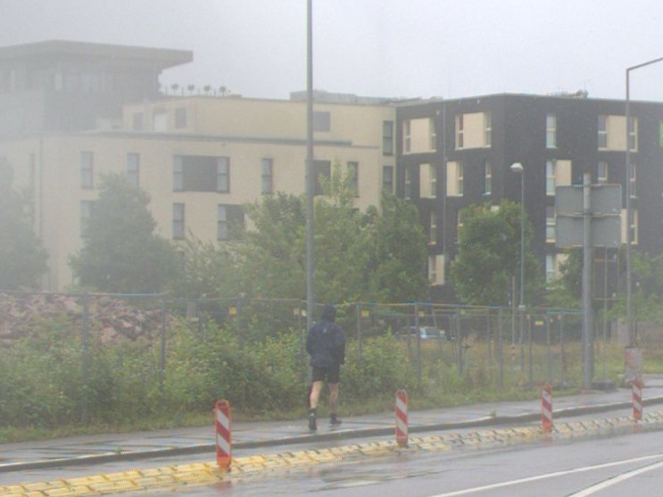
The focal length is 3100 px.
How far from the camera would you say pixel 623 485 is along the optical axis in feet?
93.2

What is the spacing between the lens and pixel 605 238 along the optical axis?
7376cm

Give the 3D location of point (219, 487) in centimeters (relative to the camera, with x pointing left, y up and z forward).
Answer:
(113, -240, 3136)

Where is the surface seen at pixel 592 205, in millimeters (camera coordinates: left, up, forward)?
(-6232, 1012, 73703)

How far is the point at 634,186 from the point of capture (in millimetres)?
73445

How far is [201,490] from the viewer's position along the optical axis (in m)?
30.0

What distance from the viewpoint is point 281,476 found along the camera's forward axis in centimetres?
3286

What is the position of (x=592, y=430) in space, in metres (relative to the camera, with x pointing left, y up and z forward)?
(-4.01, -2.78, 47.44)

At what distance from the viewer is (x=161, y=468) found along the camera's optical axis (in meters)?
31.1

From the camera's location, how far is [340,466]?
34964mm

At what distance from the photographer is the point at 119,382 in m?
44.3

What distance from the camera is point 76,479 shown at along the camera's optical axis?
29.0m
